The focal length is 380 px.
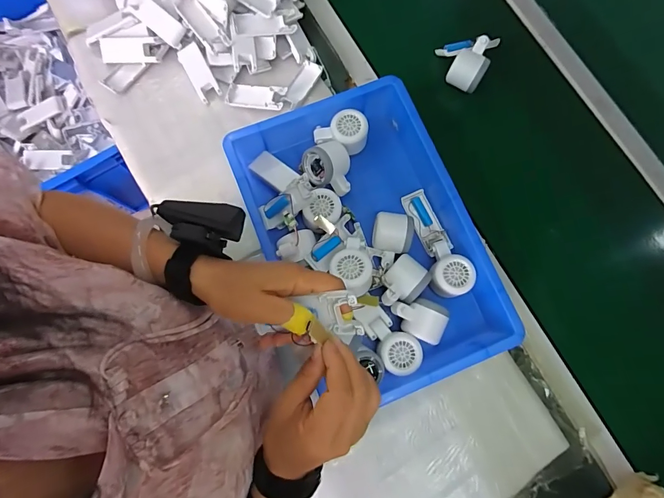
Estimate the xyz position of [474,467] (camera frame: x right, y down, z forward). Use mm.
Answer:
(198, 305, 524)

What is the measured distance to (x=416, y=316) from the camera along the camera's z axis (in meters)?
0.526

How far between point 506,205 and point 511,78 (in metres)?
0.249

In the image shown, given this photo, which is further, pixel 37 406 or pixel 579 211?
pixel 579 211

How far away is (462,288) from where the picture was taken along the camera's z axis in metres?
0.528

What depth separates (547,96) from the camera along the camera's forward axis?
71.2cm

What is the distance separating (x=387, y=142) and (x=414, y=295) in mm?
252

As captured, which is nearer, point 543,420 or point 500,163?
point 543,420

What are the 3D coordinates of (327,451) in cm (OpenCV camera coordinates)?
(-0.4, 15.2, 28.3)

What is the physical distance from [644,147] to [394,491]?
685 mm

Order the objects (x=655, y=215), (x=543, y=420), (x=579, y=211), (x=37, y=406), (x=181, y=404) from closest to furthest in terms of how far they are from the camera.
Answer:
(x=37, y=406) → (x=181, y=404) → (x=543, y=420) → (x=655, y=215) → (x=579, y=211)

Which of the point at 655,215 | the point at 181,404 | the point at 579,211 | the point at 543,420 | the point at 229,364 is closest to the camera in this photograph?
the point at 181,404

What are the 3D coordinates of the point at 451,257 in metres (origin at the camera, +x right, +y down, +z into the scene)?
(0.171, 0.012, 0.540)

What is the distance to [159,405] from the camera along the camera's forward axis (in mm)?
265

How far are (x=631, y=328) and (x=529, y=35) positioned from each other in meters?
0.558

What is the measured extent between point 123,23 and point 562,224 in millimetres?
885

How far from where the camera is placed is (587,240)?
73.1cm

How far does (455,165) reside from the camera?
2.674 feet

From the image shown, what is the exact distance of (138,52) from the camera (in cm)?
63.9

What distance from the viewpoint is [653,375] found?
0.604m

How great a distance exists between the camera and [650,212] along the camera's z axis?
67.2 centimetres

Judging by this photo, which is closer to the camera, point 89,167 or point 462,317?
point 462,317

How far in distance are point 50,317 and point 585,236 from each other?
83.7 cm
